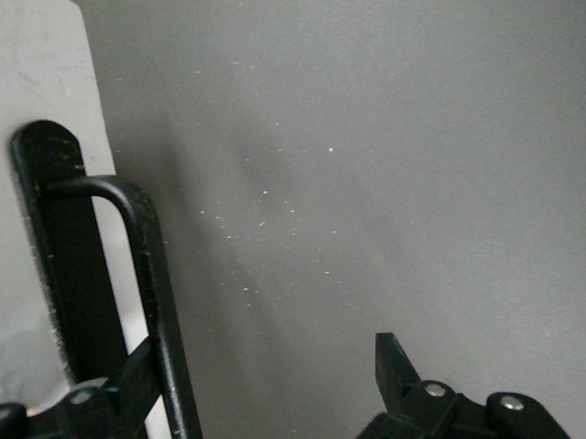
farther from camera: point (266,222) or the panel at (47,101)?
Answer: Point (266,222).
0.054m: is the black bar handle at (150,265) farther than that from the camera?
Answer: Yes.
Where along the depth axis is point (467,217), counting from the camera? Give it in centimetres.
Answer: About 26.4cm.
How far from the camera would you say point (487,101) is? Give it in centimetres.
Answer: About 24.6cm.
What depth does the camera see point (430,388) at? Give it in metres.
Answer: About 0.106m.
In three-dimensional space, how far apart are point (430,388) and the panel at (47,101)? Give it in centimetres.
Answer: About 17.5cm.
